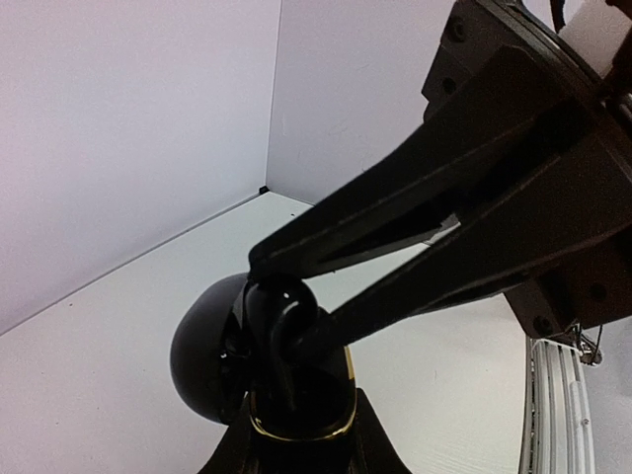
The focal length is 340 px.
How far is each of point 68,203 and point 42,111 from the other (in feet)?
0.520

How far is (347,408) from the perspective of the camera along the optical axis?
0.071m

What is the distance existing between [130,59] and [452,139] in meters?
0.581

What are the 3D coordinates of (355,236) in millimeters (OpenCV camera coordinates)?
(9, 1, 63)

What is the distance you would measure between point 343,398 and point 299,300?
0.028 meters

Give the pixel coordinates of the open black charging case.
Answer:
[201,351]

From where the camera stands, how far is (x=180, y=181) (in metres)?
0.674

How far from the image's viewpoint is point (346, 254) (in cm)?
7.6

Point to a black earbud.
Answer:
[287,341]

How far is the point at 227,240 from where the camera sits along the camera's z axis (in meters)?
0.695

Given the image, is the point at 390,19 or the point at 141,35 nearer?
the point at 141,35

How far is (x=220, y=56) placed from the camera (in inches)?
25.27

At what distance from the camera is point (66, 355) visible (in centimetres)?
36.7

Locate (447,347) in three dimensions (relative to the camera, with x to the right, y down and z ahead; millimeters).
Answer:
(221, 182, 473)

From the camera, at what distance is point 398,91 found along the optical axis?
0.709m

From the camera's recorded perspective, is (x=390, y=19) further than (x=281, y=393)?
Yes

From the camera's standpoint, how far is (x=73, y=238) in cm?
47.8

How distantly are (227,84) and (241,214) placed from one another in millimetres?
311

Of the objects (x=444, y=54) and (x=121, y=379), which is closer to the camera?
(x=444, y=54)
